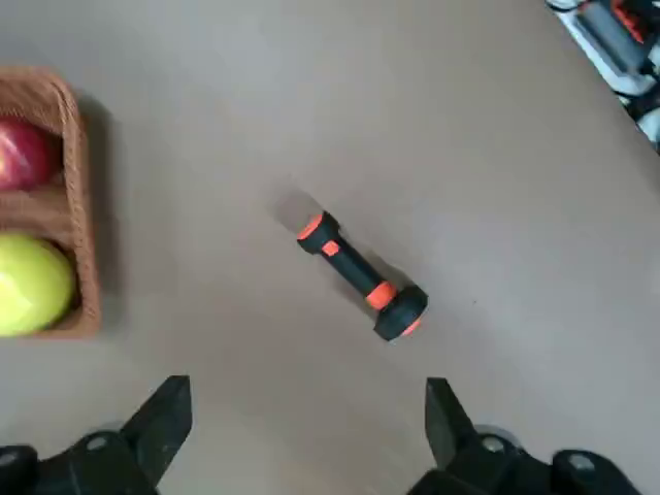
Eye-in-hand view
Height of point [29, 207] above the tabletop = 28 mm
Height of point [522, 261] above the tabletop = 0 mm
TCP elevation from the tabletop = 345 mm
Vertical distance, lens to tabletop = 486 mm
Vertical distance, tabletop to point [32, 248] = 84 mm
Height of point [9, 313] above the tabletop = 104 mm
